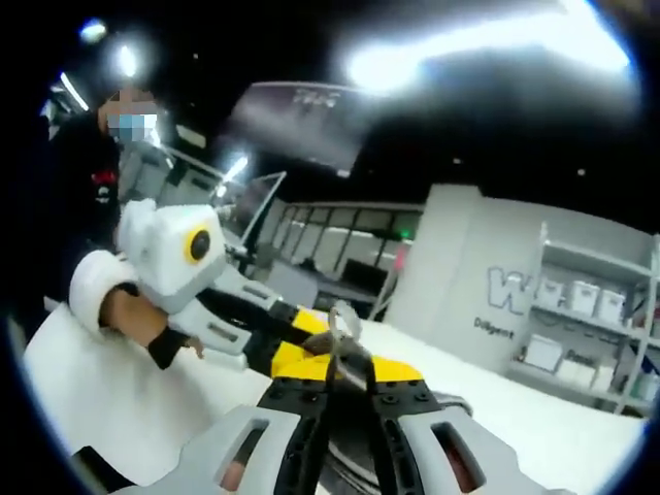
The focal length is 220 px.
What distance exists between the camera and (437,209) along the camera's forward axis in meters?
2.756

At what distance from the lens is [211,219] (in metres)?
0.135

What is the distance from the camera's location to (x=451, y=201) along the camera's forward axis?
8.720 ft

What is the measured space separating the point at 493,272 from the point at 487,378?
6.814 ft

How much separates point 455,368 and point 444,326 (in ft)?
6.607

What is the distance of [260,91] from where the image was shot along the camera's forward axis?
65.3 cm

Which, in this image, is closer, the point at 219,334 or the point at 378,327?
the point at 219,334

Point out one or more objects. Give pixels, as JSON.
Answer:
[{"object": "table", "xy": [113, 392]}, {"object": "white sleeve", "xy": [97, 299]}, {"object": "shelves", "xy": [594, 310]}]

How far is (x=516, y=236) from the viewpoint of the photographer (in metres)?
2.086

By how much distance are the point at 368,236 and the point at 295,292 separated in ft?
7.988

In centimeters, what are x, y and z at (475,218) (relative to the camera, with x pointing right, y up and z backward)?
(175.3, 51.6, -251.7)

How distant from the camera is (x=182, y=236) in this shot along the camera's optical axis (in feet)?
0.371

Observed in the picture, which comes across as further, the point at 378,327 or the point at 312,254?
the point at 312,254

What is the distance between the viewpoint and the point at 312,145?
59.7 centimetres

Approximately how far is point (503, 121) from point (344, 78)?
176.9 cm

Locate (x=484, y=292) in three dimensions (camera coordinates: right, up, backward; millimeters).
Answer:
(1658, -423, -2199)

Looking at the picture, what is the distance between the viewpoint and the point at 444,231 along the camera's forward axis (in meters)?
2.601

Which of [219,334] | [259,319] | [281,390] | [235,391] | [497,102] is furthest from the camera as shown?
[497,102]
